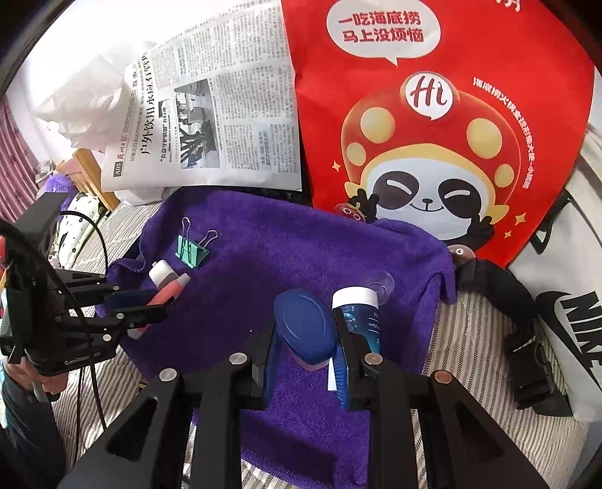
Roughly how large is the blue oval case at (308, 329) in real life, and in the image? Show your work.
True size ≈ 3.5 cm
Opposite edges: (290, 289), (323, 361)
Size in the image = sqrt((323 - 290)^2 + (361 - 289)^2) = 79 px
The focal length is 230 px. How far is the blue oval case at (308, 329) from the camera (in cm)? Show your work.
Depth = focal length * true size / size in the image = 230 * 3.5 / 79 = 10.2 cm
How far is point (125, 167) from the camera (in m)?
0.206
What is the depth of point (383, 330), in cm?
17.4
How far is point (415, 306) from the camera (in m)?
0.171
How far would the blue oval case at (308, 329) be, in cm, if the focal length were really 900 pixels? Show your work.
Depth = focal length * true size / size in the image = 900 * 3.5 / 79 = 39.9 cm
